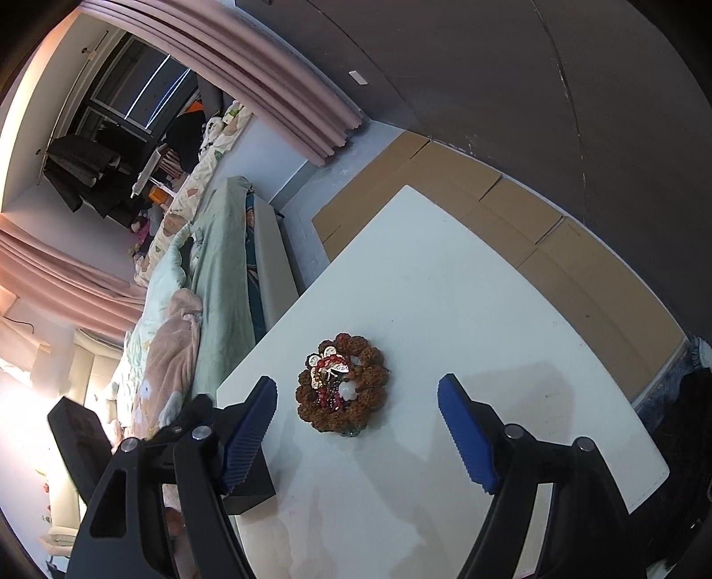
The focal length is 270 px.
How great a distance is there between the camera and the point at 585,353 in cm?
12.4

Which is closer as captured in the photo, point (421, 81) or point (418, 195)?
point (418, 195)

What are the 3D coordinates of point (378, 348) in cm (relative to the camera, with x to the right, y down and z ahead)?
(2.0, 3.9, 24.2)

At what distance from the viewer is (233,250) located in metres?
0.853

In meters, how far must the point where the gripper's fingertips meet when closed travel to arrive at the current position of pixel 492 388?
0.099

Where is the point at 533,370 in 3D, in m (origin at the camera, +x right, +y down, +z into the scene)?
(0.115, 0.042, 0.147)

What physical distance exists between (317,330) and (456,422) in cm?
23.1

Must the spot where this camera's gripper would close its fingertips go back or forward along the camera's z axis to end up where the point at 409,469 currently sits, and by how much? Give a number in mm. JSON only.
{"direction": "forward", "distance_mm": 49}

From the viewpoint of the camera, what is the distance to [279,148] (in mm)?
1454

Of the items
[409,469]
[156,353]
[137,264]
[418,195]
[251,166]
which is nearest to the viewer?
[409,469]

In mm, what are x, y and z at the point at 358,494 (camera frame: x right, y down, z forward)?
(1, 163, 195)

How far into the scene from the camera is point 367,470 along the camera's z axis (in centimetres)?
20.0

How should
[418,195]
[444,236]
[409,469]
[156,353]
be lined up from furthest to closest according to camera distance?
[156,353], [418,195], [444,236], [409,469]

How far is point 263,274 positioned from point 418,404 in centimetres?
81.8

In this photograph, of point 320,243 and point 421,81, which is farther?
point 320,243

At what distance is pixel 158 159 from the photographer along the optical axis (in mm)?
1237

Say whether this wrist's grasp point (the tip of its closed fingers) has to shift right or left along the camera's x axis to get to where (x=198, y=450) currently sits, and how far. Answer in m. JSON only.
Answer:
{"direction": "left", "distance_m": 0.049}

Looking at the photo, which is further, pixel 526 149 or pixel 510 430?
pixel 526 149

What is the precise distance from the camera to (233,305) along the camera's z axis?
65.6 cm

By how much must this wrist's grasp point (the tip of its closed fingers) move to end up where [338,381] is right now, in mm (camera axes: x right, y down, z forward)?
(-17, 30, 103)

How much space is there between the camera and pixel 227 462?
0.067 m

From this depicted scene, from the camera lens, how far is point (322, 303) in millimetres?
319

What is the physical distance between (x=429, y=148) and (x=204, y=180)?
52.09 inches

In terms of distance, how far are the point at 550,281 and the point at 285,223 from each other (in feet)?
4.775

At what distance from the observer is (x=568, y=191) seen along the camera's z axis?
479 millimetres

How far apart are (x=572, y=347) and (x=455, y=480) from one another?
118 millimetres

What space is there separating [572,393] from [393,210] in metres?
0.252
